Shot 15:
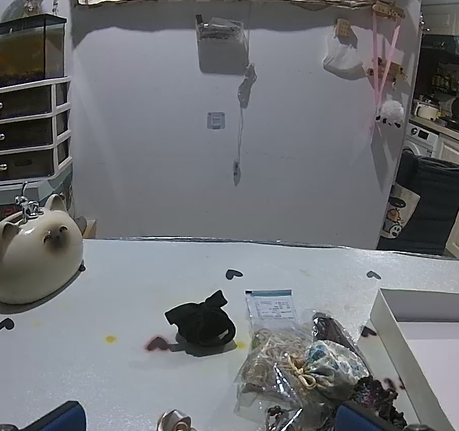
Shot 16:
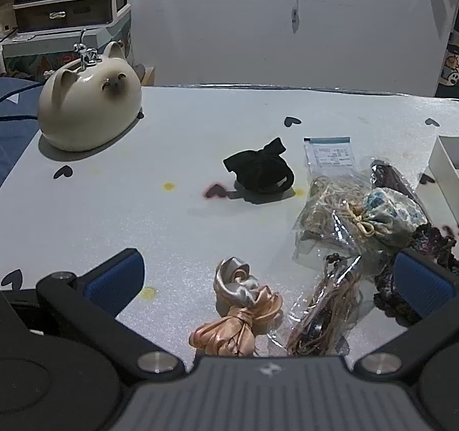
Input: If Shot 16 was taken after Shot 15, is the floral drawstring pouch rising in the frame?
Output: yes
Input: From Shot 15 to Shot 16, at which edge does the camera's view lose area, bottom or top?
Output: top
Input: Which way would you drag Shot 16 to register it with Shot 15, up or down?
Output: down
